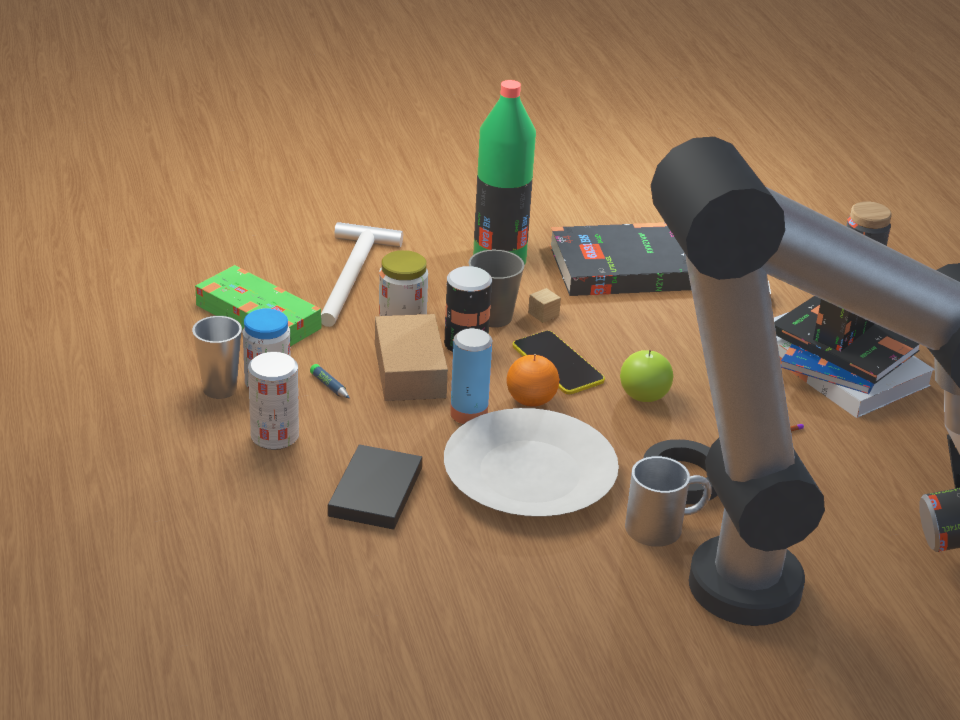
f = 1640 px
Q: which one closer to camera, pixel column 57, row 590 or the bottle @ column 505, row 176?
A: pixel column 57, row 590
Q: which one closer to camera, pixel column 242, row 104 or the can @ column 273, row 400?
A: the can @ column 273, row 400
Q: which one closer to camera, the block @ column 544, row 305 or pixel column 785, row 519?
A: pixel column 785, row 519
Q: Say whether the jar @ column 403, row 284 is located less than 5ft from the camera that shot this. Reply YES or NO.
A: NO
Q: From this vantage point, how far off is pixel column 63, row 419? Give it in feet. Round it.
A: 7ft
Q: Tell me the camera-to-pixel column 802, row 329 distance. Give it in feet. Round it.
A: 8ft
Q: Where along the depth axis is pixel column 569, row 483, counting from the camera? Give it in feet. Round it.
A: 7ft
